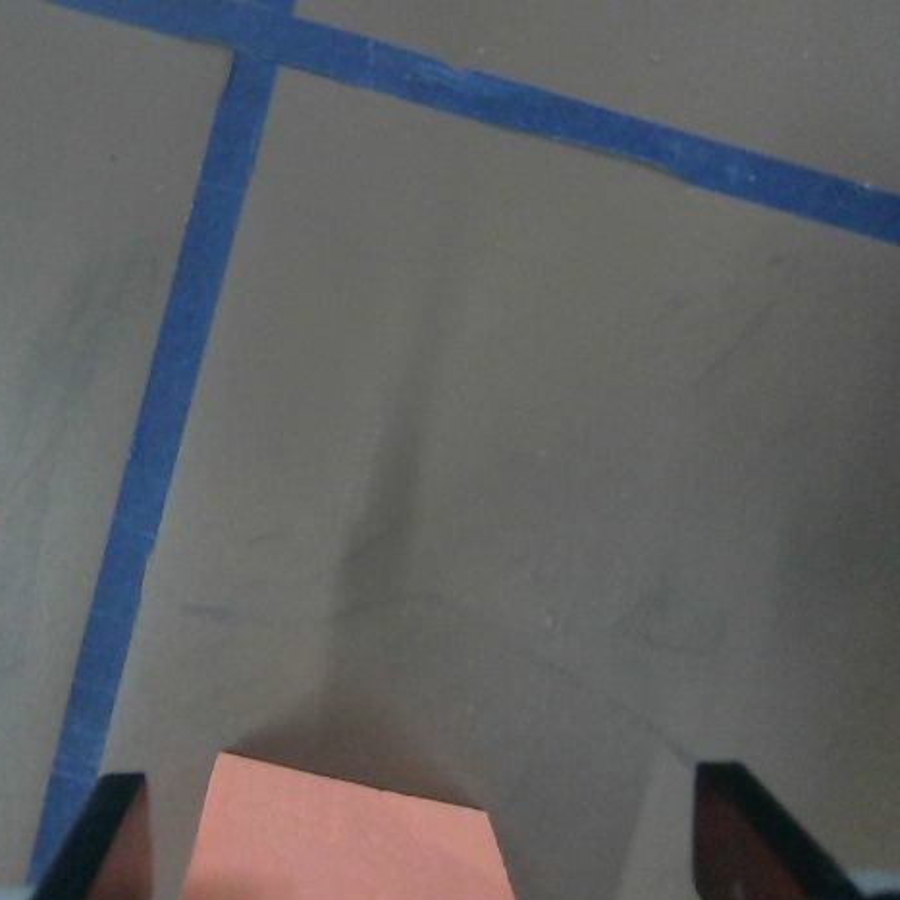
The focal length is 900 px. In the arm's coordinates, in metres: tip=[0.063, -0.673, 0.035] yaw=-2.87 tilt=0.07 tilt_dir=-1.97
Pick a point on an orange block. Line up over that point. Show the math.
Orange block: pixel (295, 848)
Spot straight below the gripper: (397, 719)
Gap right in the picture ≈ -0.021 m
Gap up in the picture ≈ -0.013 m
Picture right, in the arm's axes = (cos(yaw), sin(yaw)) = (cos(-2.87), sin(-2.87)) = (-0.963, -0.268)
Picture up, in the arm's axes = (-sin(yaw), cos(yaw)) = (0.268, -0.963)
Move = gap right · picture right + gap up · picture up = -0.021 · (-0.963, -0.268) + (-0.013) · (0.268, -0.963) = (0.017, 0.018) m
Target = tip + move = (0.063, -0.673) + (0.017, 0.018) = (0.080, -0.655) m
Length of the move = √(0.017² + 0.018²) = 0.025 m
Lined up before the move (within 0.02 m)? 0.025 ≥ 0.02, so no
